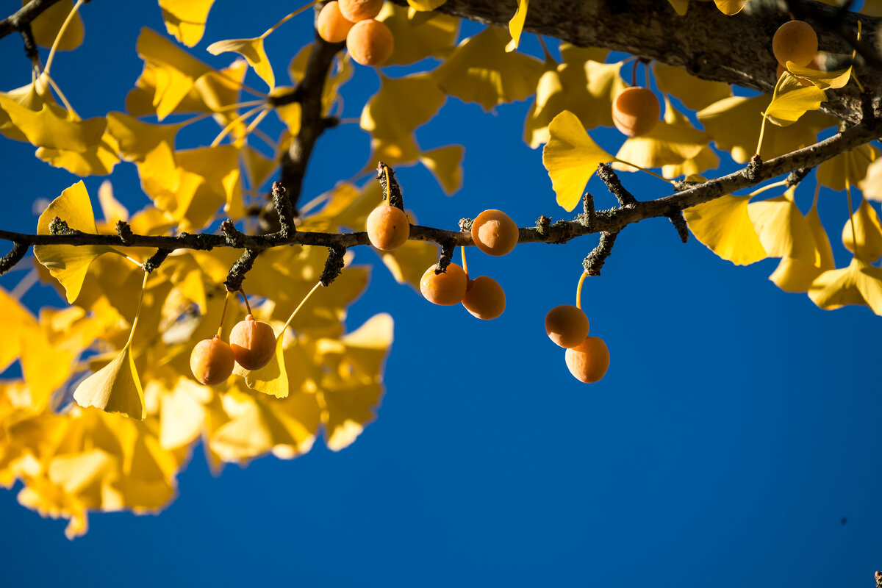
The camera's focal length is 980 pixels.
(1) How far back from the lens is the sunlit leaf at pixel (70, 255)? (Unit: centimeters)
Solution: about 46.9 cm
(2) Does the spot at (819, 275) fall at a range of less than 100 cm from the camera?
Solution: yes
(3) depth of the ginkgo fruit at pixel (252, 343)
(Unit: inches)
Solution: about 18.6 in
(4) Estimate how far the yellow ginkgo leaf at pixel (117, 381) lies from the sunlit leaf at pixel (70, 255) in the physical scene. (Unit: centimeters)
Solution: about 7.3 cm
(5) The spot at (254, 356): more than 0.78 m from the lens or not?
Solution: no
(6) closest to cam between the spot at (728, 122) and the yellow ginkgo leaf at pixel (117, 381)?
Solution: the yellow ginkgo leaf at pixel (117, 381)
